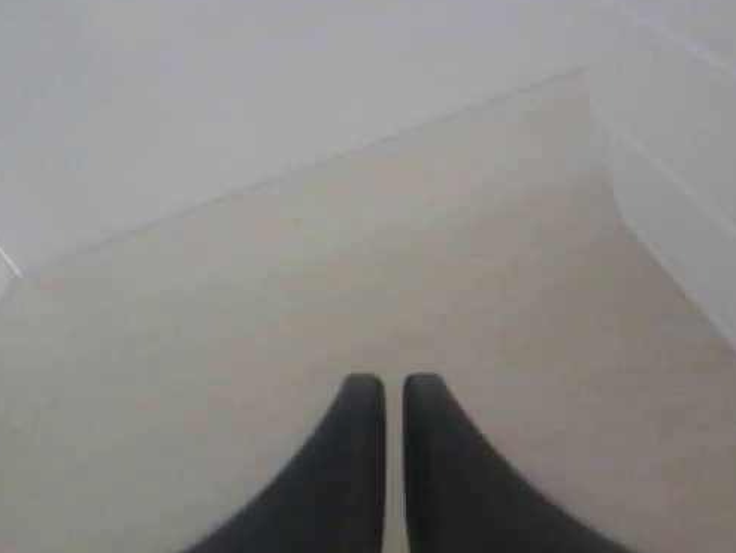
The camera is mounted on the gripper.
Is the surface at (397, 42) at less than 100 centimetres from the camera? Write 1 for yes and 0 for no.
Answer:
1
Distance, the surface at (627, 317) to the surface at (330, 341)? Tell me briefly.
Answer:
16.1 centimetres
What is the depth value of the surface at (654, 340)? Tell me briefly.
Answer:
Looks like 33.7 centimetres.
